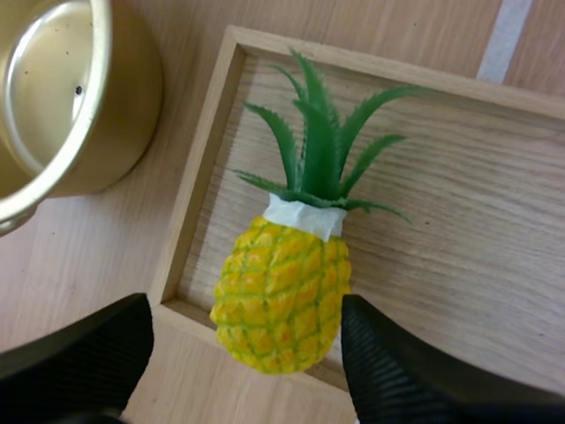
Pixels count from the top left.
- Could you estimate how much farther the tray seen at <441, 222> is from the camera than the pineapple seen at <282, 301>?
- 37 mm
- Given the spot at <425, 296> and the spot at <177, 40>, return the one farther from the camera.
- the spot at <177, 40>
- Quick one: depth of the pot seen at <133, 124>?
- 183 mm
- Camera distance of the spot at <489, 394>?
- 56 mm
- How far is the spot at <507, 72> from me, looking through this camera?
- 160 mm
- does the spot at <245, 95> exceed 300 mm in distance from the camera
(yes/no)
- no
